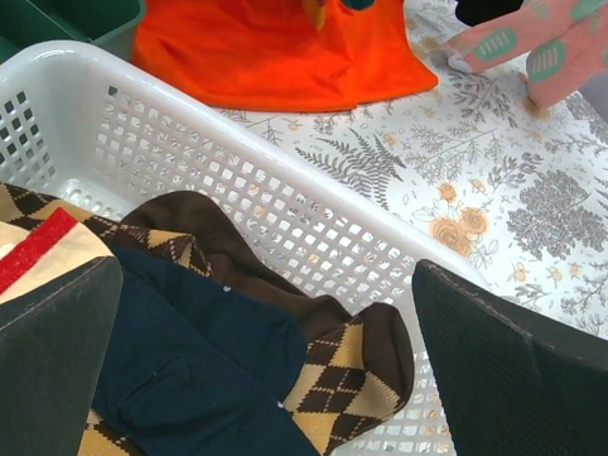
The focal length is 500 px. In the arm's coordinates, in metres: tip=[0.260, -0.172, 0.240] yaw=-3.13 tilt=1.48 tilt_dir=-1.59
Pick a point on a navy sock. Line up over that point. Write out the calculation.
Navy sock: pixel (203, 370)
Spot straight below the gripper: (169, 405)
Error right in the picture ~ 0.018 m
Error up in the picture ~ 0.021 m
Picture right, in the arm's axes = (cos(yaw), sin(yaw)) = (cos(-3.13), sin(-3.13)) = (-1.000, -0.012)
Picture up, in the arm's axes = (-sin(yaw), cos(yaw)) = (0.012, -1.000)
Move = error right * picture right + error up * picture up = 0.018 * (-1.000, -0.012) + 0.021 * (0.012, -1.000) = (-0.018, -0.021) m
Target = tip + move = (0.260, -0.172) + (-0.018, -0.021) = (0.242, -0.193) m
Distance to move = sqrt((-0.018)**2 + (-0.021)**2) = 0.028 m
Lined up to begin with (within 0.02 m)? 0.028 >= 0.02, so no
